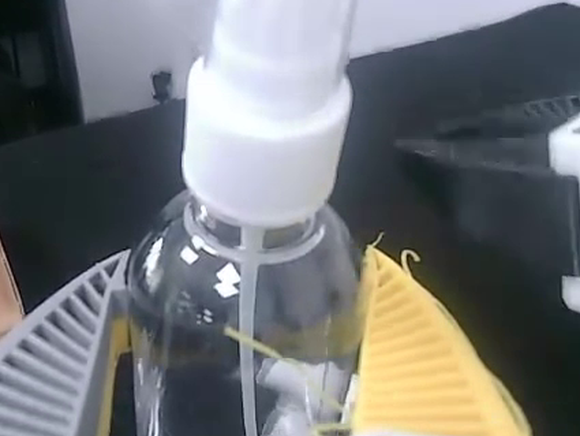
1. closer to camera: the surface at (x=377, y=60) or the bottle at pixel (x=214, y=360)?
bottle at pixel (x=214, y=360)
2. Is it the case that the surface at (x=445, y=414) lies farther from the camera than the surface at (x=520, y=287)? True or false?
False
3. Given the surface at (x=396, y=384) and the surface at (x=539, y=427), return the one farther from the camera.
surface at (x=539, y=427)
4. What's the depth of the surface at (x=93, y=382) in this frame (m)? Roughly is fine. Leave out the unit.
0.09
5. Say the depth of the surface at (x=431, y=384). Measure in m. Roughly is fine. Leave out the unit.
0.10
6. Please compute the straight-line distance between the surface at (x=93, y=382) and the bottle at pixel (x=214, y=360). Measure in m. Roughly is fine. Leave out the unit.
0.02
